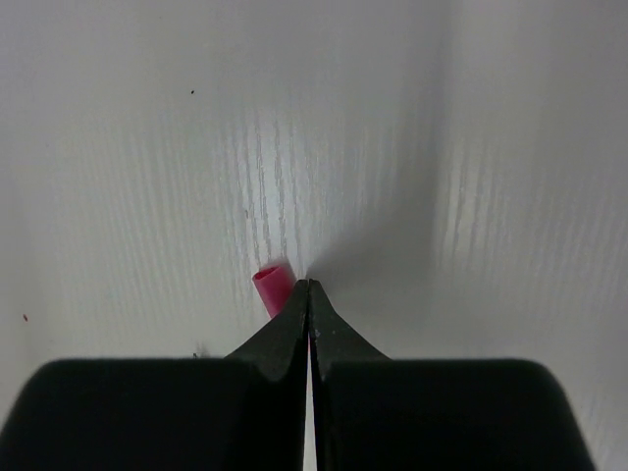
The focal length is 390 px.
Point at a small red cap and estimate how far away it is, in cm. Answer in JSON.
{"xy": [272, 287], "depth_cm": 15.0}
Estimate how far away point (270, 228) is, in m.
0.149
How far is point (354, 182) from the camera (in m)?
0.138
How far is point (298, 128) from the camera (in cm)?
13.6
